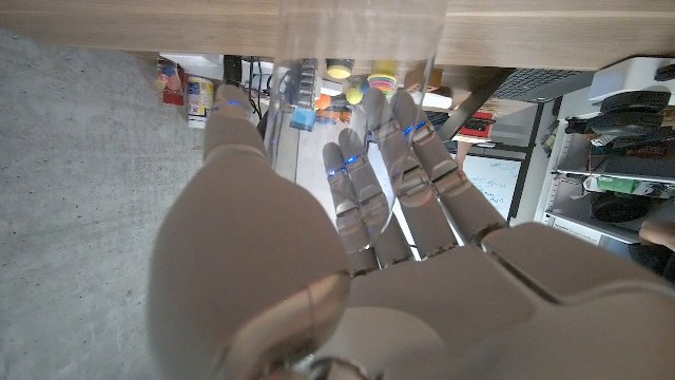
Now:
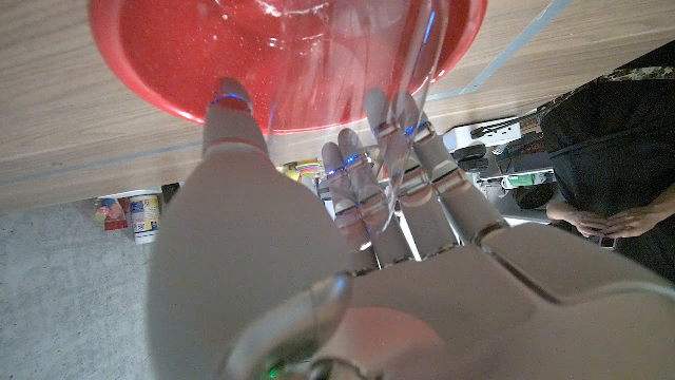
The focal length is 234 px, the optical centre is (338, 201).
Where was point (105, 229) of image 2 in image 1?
[163, 101]
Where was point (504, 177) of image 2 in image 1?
[592, 176]
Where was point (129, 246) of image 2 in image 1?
[182, 126]
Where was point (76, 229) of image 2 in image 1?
[138, 91]
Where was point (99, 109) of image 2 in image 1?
out of view
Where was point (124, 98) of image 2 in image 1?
out of view
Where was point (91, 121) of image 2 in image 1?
out of view
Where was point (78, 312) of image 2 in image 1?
[133, 172]
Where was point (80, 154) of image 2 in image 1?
out of view
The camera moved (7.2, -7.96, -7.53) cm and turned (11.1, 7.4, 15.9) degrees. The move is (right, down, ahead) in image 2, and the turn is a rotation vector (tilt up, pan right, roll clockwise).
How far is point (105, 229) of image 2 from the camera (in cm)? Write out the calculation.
In image 1: (163, 101)
Lens distortion: small, but non-square pixels can throw off triangulation
Estimated depth ~ 98.5 cm
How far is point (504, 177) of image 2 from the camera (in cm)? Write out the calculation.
In image 1: (592, 176)
Lens distortion: small
Without the rotation = (592, 176) rotated by (-11.1, -7.4, -15.9) degrees = (521, 166)
Parallax in x = 521 - 504 = 17 px
Pixels from centre = 521 - 338 = 183 px
Depth = (focal length * move right - pixels from centre * move ahead) / parallax = (234 * 7.2 - 183 * (-7.53)) / 17 = (1684.8 - (-1377.99)) / 17 = 3062.79 / 17 = 180.2 cm
